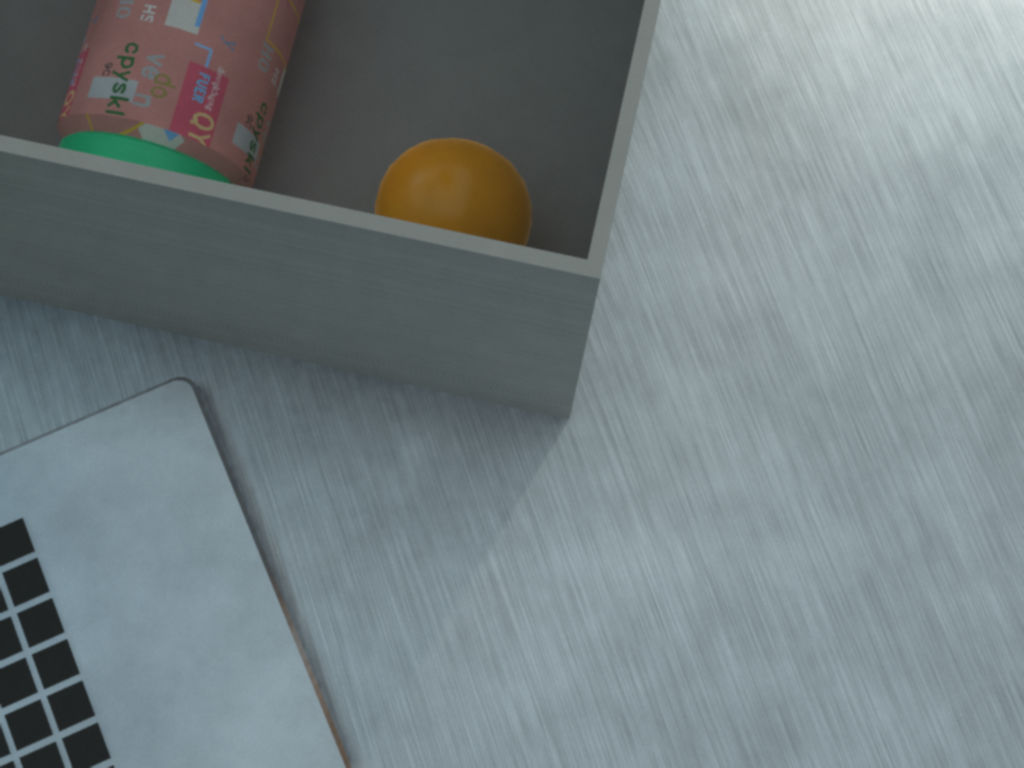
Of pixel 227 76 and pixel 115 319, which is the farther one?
pixel 115 319

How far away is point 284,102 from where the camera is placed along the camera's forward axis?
59.2 centimetres

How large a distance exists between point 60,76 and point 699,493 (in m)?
0.363

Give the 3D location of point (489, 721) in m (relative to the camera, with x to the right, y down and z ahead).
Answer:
(-0.010, 0.146, 0.535)

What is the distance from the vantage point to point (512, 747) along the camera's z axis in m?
0.533

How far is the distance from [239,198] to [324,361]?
20.9 centimetres

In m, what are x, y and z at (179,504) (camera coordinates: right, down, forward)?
(-0.146, 0.053, 0.543)

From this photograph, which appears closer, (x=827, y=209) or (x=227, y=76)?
(x=227, y=76)

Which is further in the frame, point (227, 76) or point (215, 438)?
point (215, 438)

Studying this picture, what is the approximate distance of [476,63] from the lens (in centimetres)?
59.6

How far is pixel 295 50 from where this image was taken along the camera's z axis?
1.961 feet

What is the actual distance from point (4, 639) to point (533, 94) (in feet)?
1.125

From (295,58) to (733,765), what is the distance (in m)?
0.384

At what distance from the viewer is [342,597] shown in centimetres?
54.6

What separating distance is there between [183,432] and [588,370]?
0.184 meters

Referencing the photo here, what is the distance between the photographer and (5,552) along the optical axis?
53.8 centimetres

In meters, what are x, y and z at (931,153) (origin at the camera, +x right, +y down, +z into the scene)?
(0.200, -0.110, 0.588)

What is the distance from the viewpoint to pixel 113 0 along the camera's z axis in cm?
51.8

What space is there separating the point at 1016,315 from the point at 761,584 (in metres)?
0.174

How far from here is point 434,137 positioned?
0.588 meters

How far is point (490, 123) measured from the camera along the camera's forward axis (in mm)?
589
